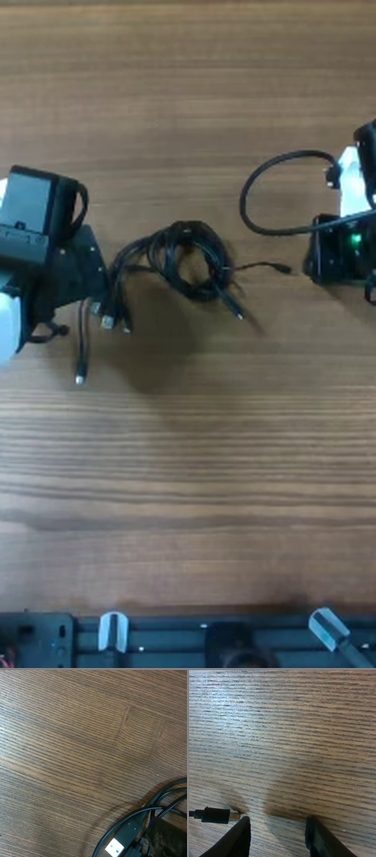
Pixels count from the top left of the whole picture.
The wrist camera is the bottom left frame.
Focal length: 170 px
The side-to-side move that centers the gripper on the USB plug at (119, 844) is 4 centimeters right.
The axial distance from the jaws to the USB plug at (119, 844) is 3 centimeters.
